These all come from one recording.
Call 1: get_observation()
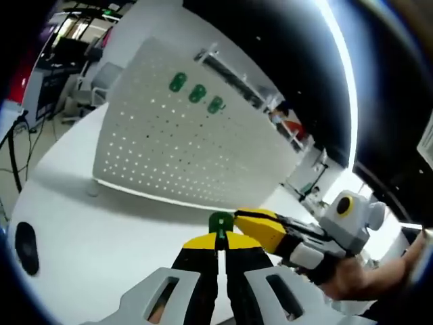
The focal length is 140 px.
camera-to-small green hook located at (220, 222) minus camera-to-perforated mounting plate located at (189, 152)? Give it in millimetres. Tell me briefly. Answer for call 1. Just about -240mm.
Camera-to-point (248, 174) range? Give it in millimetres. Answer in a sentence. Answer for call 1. It's about 506mm away.
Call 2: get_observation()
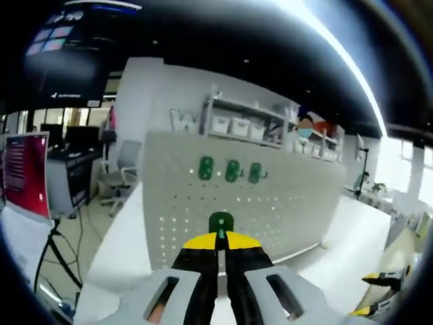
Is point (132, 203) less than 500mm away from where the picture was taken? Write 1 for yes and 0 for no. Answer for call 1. 1
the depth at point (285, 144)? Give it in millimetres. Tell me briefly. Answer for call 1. Around 498mm.
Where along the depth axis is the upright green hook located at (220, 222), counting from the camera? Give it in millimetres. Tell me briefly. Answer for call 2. Roughly 125mm from the viewpoint.
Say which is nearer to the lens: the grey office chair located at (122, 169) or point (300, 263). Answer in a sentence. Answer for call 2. Point (300, 263) is closer.
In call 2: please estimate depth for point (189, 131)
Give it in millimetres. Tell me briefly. About 2611mm.
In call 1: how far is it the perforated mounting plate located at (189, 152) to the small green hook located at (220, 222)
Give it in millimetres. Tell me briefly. Approximately 266mm.
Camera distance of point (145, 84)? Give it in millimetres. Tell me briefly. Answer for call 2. Looks like 2083mm.
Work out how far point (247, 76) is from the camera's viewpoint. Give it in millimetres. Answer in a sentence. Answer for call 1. It's roughly 2660mm from the lens.
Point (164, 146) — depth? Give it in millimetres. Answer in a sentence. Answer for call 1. It's about 325mm away.
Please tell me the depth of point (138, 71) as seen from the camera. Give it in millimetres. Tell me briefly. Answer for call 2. Roughly 1965mm.
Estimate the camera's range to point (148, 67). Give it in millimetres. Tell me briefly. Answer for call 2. 2016mm.
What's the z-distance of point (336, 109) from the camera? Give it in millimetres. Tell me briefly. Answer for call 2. 2824mm.
